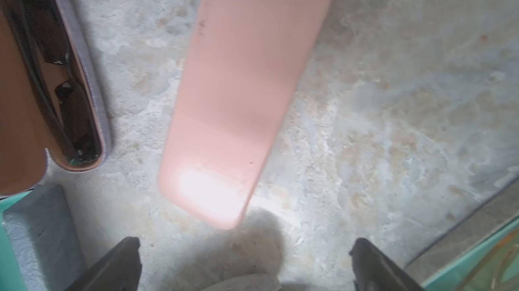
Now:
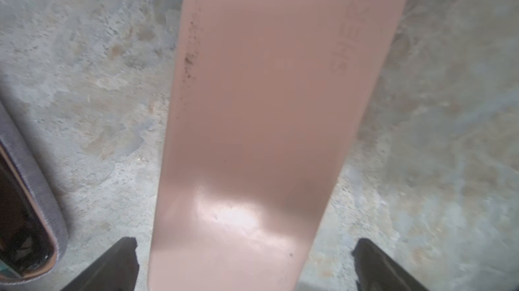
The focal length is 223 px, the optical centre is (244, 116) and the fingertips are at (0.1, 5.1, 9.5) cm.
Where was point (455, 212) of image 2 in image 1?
[385, 167]
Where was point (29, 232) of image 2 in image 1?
[89, 137]
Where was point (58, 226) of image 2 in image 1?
[107, 137]
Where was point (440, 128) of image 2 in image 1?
[373, 98]
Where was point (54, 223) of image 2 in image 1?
[105, 134]
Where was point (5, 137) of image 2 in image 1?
[87, 69]
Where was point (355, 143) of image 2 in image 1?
[312, 102]
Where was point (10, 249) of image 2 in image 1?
[75, 148]
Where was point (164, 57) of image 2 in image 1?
[191, 29]
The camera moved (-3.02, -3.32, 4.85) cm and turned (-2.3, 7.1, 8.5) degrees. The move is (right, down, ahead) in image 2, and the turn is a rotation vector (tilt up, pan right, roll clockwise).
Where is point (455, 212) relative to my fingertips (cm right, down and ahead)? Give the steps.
Match in image 1: (385, 167)
Lens distortion: small
Corrected for the turn = (385, 167) rotated by (2.3, -7.1, -8.5) degrees = (353, 137)
Shift in x = 353 - 455 = -102 px
Pixels from centre = 353 - 244 = 109 px
Depth = (focal length * move right - pixels from centre * move ahead) / shift = (223 * (-3.02) - 109 * 4.85) / (-102) = (-673.46 - 528.65) / (-102) = -1202.11 / (-102) = 11.8 cm
Right of the camera: about 11.2 cm
Down from the camera: about 4.7 cm
From the fingertips = (right, down, depth) - fingertips = (11.2, 4.7, 11.8) - (0.1, 5.1, 9.5) = (11.1, -0.4, 2.3) cm
Would the fingertips close on that exact spot? no
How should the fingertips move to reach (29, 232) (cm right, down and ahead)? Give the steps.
Match in image 1: (89, 137)
Lens distortion: small
Corrected for the turn = (89, 137) rotated by (2.3, -7.1, -8.5) degrees = (50, 157)
Shift in y = 157 - 232 = -75 px
Pixels from centre = 157 - 116 = 41 px
Depth = (focal length * move down - pixels from centre * move ahead) / shift = (223 * (-3.32) - 41 * 4.85) / (-75) = (-740.36 - 198.85) / (-75) = -939.21 / (-75) = 12.5 cm
Right of the camera: about -12.1 cm
Down from the camera: about 6.0 cm
From the fingertips = (right, down, depth) - fingertips = (-12.1, 6.0, 12.5) - (0.1, 5.1, 9.5) = (-12.2, 0.9, 3.0) cm
Would the fingertips close on that exact spot? no
